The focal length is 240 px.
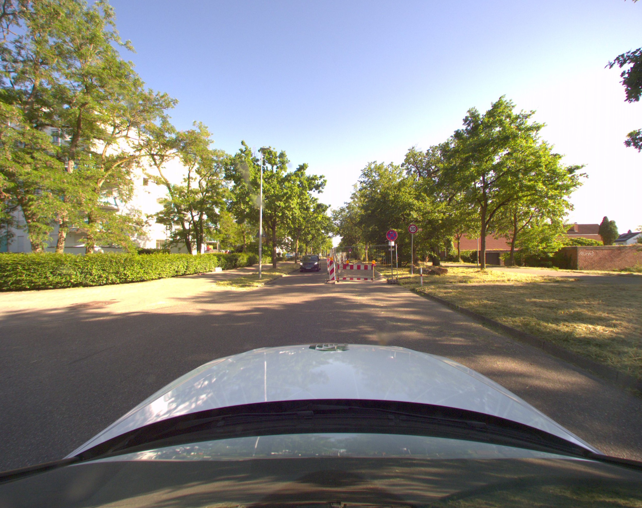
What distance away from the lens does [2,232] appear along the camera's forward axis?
1560 centimetres

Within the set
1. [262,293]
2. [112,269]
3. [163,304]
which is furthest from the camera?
[112,269]

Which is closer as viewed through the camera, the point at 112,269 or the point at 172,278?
the point at 112,269

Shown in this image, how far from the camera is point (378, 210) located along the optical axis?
2095 centimetres

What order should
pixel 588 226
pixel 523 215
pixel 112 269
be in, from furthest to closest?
pixel 588 226 → pixel 523 215 → pixel 112 269

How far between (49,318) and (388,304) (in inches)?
374

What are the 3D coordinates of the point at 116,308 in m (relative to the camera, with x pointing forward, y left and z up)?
(7.64, 6.66, -1.76)

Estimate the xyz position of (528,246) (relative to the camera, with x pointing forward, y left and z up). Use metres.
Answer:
(23.94, -20.27, 0.57)

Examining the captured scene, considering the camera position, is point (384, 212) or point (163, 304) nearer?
point (163, 304)

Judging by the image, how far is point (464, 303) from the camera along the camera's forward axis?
22.1ft

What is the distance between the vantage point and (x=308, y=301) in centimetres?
792

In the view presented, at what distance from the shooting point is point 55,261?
1054 centimetres

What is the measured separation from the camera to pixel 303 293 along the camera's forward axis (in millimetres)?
9741

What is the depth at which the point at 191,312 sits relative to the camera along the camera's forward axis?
6953mm

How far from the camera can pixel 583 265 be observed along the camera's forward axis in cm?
2163

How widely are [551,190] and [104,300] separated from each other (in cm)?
2228

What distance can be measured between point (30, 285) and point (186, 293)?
260 inches

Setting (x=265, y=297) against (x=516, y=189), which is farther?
(x=516, y=189)

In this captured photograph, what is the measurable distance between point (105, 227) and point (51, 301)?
12274 mm

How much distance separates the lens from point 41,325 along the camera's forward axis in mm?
5934

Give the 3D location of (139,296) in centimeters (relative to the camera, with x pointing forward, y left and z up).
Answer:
(969, 751, -172)

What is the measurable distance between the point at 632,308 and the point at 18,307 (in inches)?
668

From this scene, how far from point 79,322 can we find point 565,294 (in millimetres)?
14093
